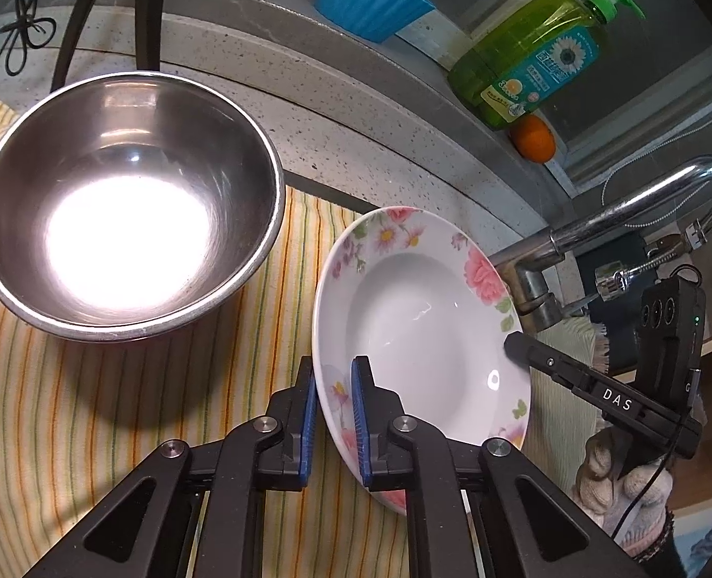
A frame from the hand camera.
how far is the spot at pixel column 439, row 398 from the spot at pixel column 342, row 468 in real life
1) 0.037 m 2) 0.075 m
2) 0.075 m
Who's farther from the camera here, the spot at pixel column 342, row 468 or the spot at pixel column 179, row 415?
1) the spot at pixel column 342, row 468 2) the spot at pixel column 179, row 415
1) the spot at pixel column 342, row 468
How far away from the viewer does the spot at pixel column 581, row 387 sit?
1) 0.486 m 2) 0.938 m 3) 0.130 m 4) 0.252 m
3) 0.130 m
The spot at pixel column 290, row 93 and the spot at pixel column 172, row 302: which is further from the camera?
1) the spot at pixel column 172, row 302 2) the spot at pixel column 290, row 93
2) the spot at pixel column 290, row 93
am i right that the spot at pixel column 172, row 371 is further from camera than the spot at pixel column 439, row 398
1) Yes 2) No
2) No
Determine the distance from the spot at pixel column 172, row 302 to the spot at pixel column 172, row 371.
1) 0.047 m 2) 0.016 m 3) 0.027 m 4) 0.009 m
3) 0.027 m
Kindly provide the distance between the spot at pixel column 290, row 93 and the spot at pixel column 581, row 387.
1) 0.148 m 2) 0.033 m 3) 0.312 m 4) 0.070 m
3) 0.312 m
